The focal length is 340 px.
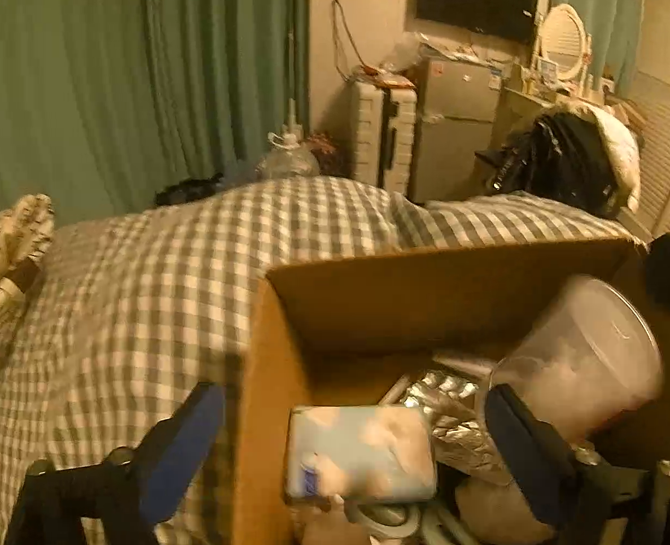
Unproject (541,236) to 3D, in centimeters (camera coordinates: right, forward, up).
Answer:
(17.4, 24.5, 3.3)

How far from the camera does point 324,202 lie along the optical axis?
0.33 meters

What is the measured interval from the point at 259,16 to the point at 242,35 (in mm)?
149

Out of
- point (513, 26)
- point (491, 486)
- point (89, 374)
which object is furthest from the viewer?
point (513, 26)

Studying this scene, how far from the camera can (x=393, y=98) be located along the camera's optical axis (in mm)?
1346

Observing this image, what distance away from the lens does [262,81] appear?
1.69m

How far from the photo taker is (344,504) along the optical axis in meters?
0.13

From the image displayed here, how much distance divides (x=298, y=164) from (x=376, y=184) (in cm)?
46.2

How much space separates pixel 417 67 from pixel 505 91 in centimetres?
61.2

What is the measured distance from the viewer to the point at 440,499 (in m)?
0.15

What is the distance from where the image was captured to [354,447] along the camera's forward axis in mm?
148

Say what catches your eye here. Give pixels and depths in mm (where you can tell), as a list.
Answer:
- green curtain (92, 54)
- small fridge (453, 132): 1504 mm
- bed (147, 290): 214 mm
- cardboard box (410, 290): 170 mm
- light blue tissue pack (360, 452): 146 mm
- suitcase (382, 132): 1464 mm

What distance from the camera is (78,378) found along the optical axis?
18.8cm

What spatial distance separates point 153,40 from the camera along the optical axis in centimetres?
133.3

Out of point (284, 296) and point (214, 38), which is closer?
point (284, 296)

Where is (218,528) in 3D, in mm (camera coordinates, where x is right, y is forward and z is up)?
(-67, 137, -139)

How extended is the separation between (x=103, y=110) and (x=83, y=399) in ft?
4.89

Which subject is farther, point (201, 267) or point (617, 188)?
point (617, 188)
